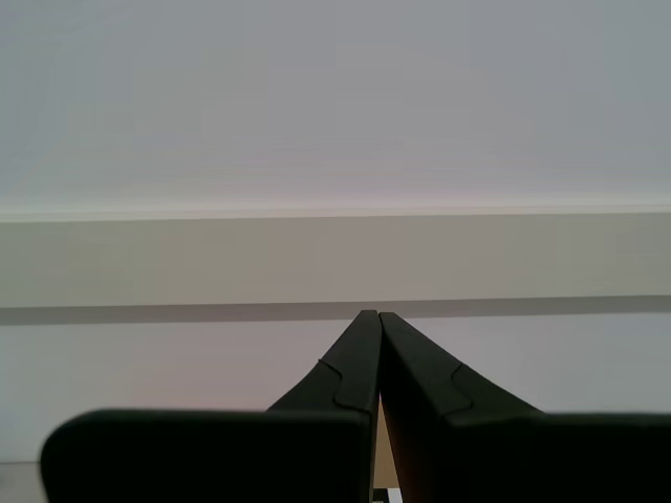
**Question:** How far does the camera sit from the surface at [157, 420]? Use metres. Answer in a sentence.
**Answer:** The scene depth at the surface at [157, 420] is 0.033 m.

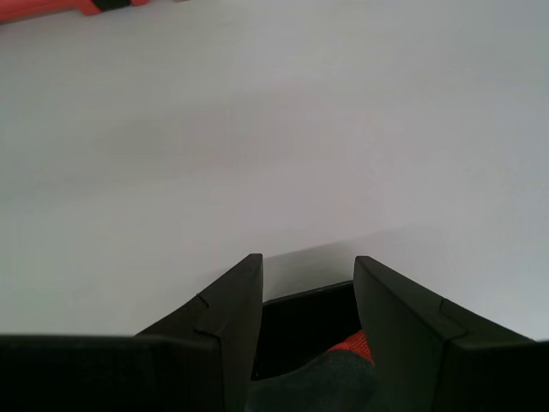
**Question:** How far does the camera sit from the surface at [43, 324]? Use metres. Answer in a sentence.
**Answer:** The scene depth at the surface at [43, 324] is 0.318 m.

